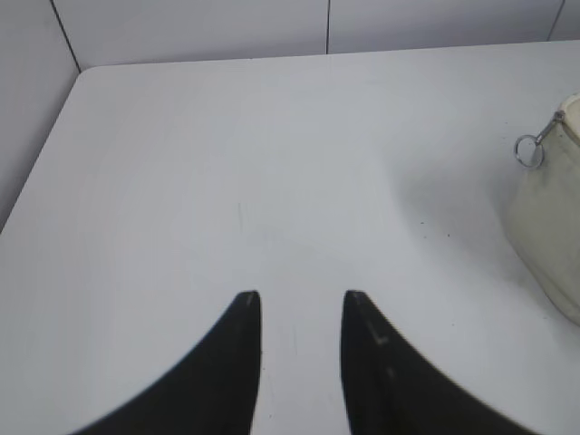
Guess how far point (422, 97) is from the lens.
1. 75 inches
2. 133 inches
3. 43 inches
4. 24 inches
4
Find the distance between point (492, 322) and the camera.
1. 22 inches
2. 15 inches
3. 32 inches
2
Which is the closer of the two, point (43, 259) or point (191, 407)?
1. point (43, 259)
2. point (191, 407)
2
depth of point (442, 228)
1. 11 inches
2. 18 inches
2
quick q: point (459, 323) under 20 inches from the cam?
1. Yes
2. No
1
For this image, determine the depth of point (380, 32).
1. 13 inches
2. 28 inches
2
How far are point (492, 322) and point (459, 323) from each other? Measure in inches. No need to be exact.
1 inch
